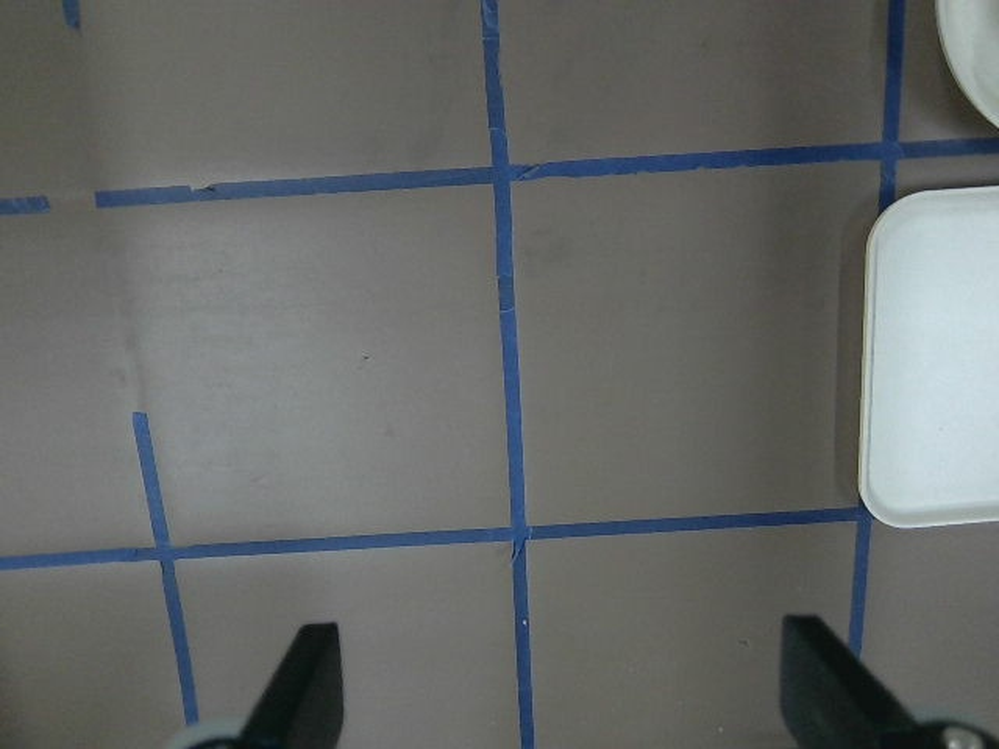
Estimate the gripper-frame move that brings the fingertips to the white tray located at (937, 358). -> Right 0.271 m, then up 0.033 m, then forward 0.320 m.
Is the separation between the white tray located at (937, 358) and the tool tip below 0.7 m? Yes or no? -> Yes.
